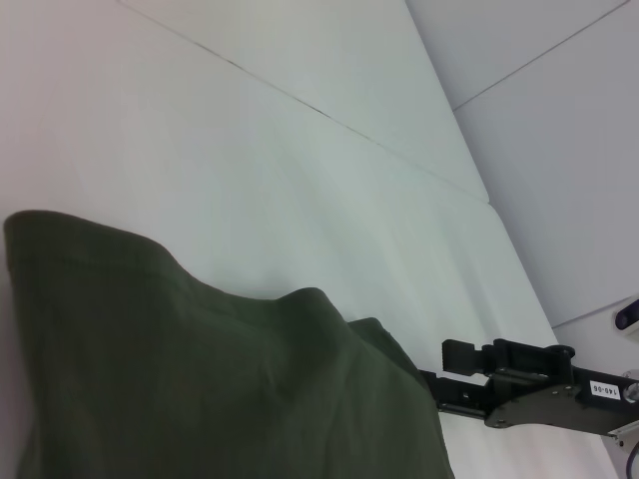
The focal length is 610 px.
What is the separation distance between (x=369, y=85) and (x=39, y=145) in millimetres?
492

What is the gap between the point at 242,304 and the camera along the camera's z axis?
0.303 meters

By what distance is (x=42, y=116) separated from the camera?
287 millimetres

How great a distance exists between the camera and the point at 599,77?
873 mm

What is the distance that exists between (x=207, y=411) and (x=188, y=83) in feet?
0.787

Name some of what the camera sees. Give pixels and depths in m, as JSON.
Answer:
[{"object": "shirt", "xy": [201, 379], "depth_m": 0.240}]

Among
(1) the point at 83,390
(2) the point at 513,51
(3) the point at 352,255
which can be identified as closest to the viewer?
(1) the point at 83,390

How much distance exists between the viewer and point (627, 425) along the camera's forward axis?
16.78 inches

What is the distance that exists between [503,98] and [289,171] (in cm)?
61.2

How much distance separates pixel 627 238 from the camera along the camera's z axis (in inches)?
32.84

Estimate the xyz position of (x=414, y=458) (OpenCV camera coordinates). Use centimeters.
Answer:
(5.5, 11.6, 33.0)

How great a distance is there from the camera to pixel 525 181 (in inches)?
36.23

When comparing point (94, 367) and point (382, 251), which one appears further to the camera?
point (382, 251)

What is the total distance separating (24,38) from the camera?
30.1 centimetres

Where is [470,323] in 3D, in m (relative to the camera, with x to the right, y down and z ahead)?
(0.158, 0.081, 0.612)

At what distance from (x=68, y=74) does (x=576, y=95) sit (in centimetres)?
77.7

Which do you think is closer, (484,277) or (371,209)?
(371,209)

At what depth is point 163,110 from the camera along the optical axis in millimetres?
364
